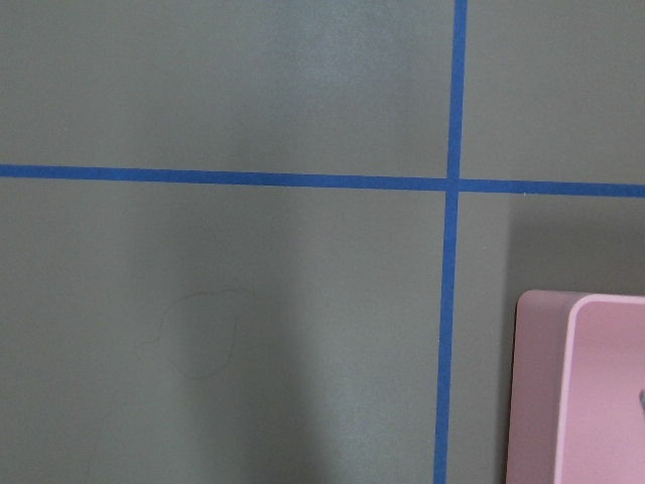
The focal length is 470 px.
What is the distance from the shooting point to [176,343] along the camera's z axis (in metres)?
0.38

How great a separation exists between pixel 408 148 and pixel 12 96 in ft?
1.06

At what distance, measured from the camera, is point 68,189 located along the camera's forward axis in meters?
0.38

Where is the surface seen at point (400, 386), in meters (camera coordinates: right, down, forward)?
(0.061, 0.117, 0.373)

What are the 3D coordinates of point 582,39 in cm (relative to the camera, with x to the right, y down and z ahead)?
(20.3, -15.8, 36.5)

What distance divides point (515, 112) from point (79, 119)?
349 mm

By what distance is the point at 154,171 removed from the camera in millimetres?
375

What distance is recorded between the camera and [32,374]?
0.38m

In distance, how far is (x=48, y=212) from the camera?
1.241 ft

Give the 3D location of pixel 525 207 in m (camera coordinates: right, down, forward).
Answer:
(0.159, -0.026, 0.368)

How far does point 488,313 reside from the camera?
1.214ft

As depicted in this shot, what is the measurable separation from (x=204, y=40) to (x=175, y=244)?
0.541 ft

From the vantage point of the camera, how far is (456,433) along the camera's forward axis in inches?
14.65

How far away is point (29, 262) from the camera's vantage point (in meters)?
0.38

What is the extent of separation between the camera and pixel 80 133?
0.38 metres

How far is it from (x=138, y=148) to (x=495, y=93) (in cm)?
28.8

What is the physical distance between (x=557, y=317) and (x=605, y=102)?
0.19 meters

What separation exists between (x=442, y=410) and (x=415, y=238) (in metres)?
0.14
